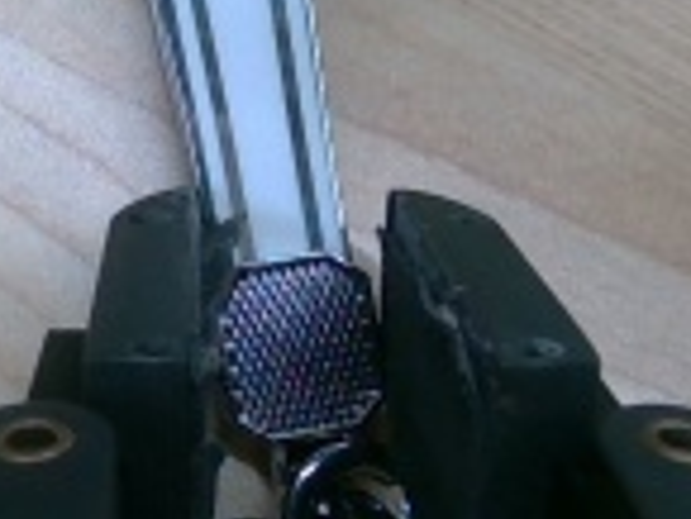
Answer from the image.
[INFO] measured depth of pixel x=526, y=364: 0.074 m
[INFO] pixel x=35, y=192 depth (from camera): 0.113 m
[INFO] sensor-to-pixel x=493, y=426 distance: 0.075 m
[INFO] pixel x=50, y=492 observed depth: 0.062 m
[INFO] camera-to-pixel x=54, y=97 distance: 0.116 m
[INFO] real distance pixel x=50, y=492 to pixel x=54, y=97: 0.065 m
[INFO] pixel x=26, y=240 distance from viewpoint: 0.112 m
